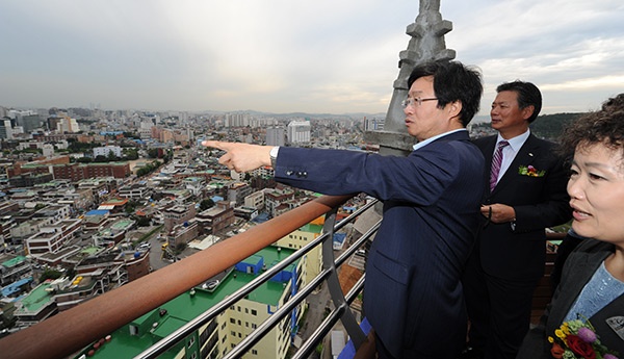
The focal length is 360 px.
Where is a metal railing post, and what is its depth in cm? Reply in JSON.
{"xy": [336, 282], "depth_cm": 121.3}
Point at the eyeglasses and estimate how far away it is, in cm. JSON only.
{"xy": [415, 100], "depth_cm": 111.8}
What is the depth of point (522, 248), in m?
1.547
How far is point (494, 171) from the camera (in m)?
1.704
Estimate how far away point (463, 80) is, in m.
1.088
